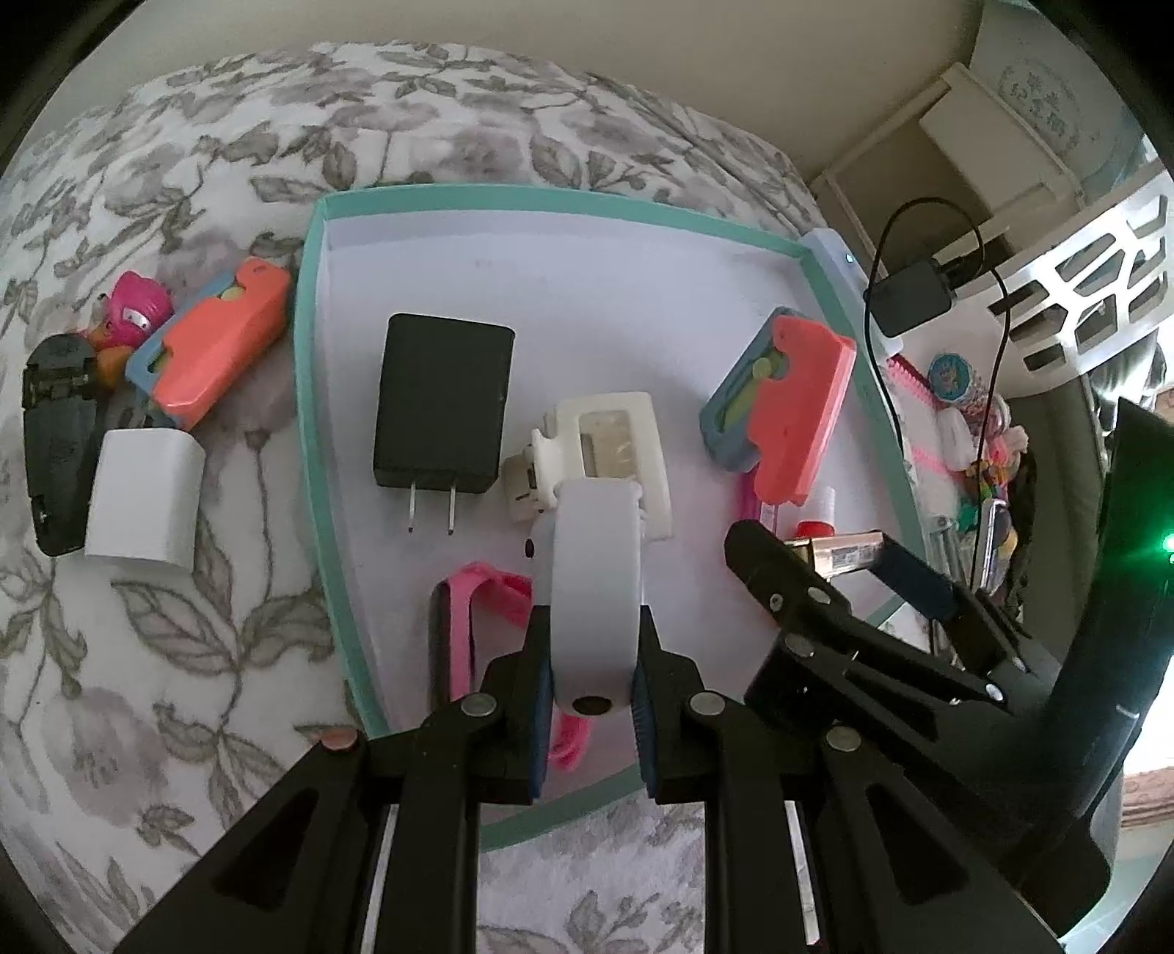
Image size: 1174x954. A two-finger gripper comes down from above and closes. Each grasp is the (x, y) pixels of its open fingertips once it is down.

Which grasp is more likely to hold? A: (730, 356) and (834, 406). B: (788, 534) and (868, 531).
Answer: A

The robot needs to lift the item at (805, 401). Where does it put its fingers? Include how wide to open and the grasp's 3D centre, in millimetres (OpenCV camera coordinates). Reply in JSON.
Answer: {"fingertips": [[721, 487], [825, 502]], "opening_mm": 58, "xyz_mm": [73, -3, 160]}

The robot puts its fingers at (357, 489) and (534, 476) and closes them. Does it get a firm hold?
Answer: No

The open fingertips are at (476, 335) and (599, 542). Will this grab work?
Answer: No

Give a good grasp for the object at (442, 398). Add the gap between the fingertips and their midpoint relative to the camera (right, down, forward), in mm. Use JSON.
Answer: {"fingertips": [[375, 325], [510, 525]], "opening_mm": 89, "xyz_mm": [-50, -29, 145]}

